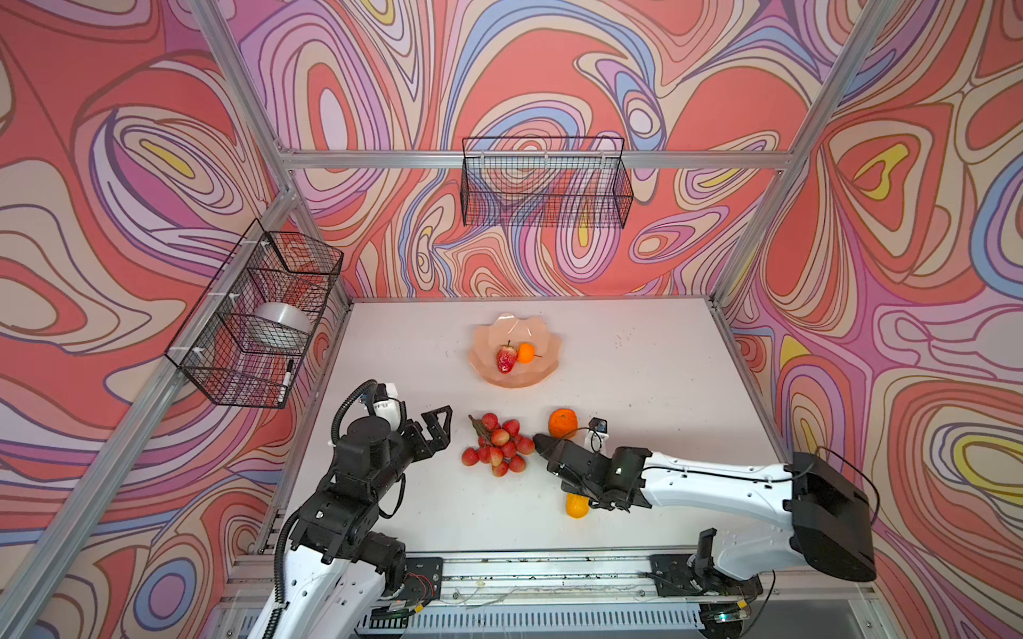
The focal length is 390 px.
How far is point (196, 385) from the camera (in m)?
0.645
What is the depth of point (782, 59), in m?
0.793
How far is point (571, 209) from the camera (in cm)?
105.2
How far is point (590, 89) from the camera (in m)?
0.840
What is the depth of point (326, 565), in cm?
46.1
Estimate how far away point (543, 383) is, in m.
1.019
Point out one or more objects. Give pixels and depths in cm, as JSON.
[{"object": "silver tape roll", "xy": [281, 324], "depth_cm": 71.6}]
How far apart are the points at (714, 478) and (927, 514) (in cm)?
45.1
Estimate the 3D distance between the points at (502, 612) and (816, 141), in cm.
118.9
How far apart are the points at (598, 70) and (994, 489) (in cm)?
95.5
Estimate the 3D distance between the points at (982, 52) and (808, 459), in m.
0.657
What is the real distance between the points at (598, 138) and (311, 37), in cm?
62.3
